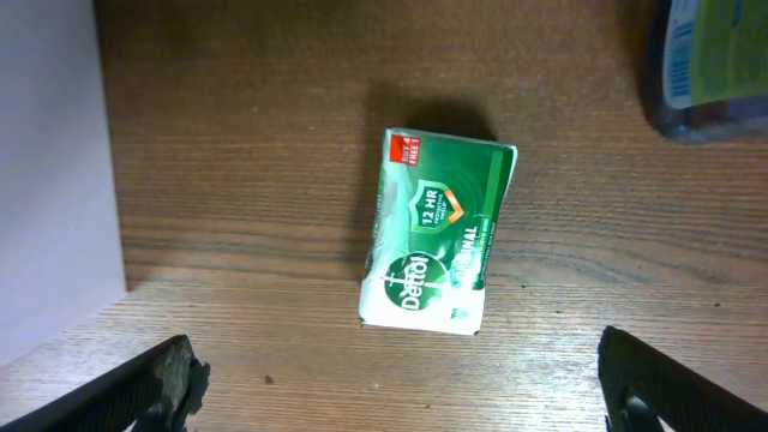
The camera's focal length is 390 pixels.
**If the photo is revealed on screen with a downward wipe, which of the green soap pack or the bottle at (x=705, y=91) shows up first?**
the bottle

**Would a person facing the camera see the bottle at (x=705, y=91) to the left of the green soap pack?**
yes

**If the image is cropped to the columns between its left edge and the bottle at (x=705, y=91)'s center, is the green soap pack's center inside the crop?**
yes

